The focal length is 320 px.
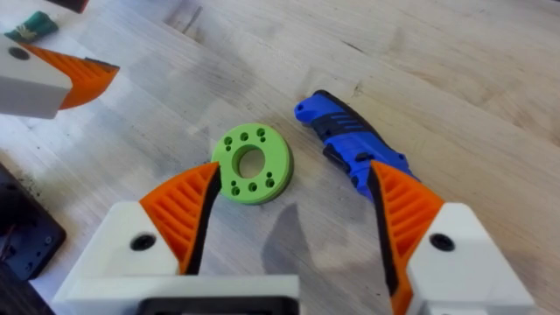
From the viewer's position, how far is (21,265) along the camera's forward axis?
370mm

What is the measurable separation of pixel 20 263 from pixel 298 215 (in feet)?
1.082

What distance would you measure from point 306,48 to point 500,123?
8.47 inches

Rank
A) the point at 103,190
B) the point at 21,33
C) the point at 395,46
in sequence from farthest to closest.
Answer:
the point at 21,33 > the point at 103,190 > the point at 395,46

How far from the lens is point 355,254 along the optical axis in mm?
308

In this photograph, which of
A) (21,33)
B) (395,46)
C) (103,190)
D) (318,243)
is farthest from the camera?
(21,33)

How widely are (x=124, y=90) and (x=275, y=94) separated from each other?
0.668 feet

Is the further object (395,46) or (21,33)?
(21,33)

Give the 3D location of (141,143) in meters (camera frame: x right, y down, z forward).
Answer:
(-0.174, -0.012, 0.391)

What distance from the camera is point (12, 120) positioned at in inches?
17.60

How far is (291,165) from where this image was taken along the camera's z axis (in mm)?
332

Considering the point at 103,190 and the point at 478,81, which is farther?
the point at 103,190

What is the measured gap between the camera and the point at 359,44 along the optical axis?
1.180 ft

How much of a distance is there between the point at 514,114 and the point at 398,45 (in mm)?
132

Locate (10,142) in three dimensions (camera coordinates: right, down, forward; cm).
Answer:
(-37.4, -1.5, 43.8)

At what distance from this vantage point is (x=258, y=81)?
1.234 ft

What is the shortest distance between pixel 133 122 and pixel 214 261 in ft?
0.661

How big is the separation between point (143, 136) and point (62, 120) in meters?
0.131

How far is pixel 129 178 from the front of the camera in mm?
382

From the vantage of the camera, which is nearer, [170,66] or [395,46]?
[395,46]

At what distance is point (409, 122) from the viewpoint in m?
0.327

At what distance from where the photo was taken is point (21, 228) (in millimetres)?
382

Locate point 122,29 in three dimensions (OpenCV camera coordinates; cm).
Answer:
(-22.2, -17.1, 44.2)
